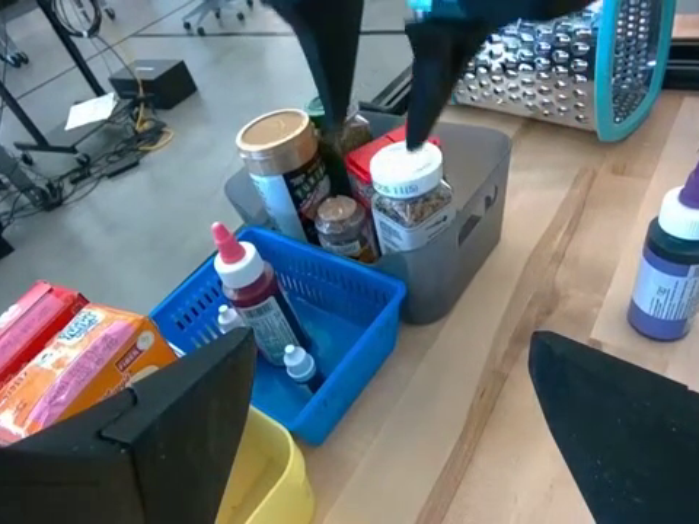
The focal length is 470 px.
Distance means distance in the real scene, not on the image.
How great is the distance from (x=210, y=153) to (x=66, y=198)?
82.9 centimetres

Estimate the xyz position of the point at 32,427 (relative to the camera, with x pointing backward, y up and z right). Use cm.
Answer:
(-19.3, -6.8, -13.1)

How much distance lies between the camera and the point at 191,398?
7.4cm

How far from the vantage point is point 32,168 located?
9.215 ft

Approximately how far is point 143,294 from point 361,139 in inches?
63.70

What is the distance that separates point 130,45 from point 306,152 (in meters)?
4.46

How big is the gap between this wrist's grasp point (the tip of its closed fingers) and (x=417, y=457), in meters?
0.19

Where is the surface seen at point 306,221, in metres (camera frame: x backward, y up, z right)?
(-0.379, 0.032, -0.034)

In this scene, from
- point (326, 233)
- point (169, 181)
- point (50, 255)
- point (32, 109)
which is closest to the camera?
point (326, 233)

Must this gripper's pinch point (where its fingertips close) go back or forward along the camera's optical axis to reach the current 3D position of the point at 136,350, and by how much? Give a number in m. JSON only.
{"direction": "forward", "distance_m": 0.118}

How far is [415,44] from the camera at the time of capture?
0.21 metres

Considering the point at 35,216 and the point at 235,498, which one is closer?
the point at 235,498

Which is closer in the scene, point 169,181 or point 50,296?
point 50,296

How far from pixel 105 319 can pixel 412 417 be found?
0.18 m

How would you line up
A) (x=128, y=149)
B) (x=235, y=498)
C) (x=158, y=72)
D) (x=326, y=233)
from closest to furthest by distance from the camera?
(x=235, y=498)
(x=326, y=233)
(x=128, y=149)
(x=158, y=72)

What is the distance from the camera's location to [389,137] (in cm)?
36.2

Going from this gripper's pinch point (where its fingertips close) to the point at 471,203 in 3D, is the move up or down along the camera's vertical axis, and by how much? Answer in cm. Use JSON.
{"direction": "up", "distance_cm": 5.8}

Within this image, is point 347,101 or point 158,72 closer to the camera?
point 347,101

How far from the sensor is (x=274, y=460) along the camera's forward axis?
28.6 cm

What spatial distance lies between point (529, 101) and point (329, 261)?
0.879 ft

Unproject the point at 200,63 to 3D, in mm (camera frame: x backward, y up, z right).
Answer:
(-3468, 1461, -1097)

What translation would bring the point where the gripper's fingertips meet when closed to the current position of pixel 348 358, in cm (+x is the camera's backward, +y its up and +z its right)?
(-15.8, -3.5, -1.1)

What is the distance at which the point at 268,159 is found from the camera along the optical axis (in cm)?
34.2

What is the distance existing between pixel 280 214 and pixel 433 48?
195 millimetres

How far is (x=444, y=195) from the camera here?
28.8cm

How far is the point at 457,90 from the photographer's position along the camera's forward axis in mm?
510

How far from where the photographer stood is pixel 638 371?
0.08 metres
